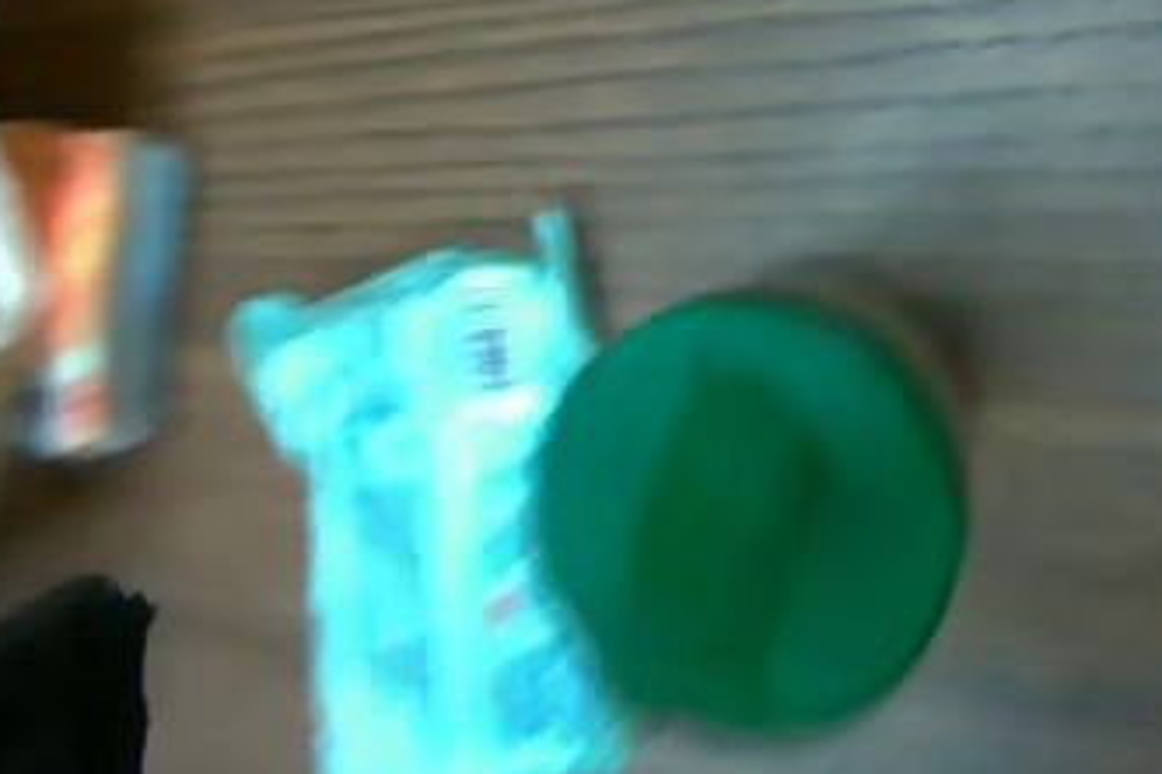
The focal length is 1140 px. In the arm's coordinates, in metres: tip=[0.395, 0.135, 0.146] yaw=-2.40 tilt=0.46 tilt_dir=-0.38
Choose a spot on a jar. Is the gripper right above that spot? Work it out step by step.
Jar: at (754, 513)
Spot straight below the gripper: (804, 457)
Offset right in the image ≈ -0.008 m
Offset up in the image ≈ -0.009 m
Image right, in the arm's axes = (cos(yaw), sin(yaw)) = (cos(-2.40), sin(-2.40)) = (-0.737, -0.675)
Image up, in the arm's axes = (-sin(yaw), cos(yaw)) = (0.675, -0.737)
Move = offset right × image right + offset up × image up = -0.008 × (-0.737, -0.675) + (-0.009) × (0.675, -0.737) = (0.000, 0.012) m
Target = tip + move = (0.395, 0.135) + (0.000, 0.012) = (0.395, 0.147) m
Distance to move = √(0.000² + 0.012²) = 0.012 m
Lined up (within 0.02 m)? 0.012 < 0.02, so yes
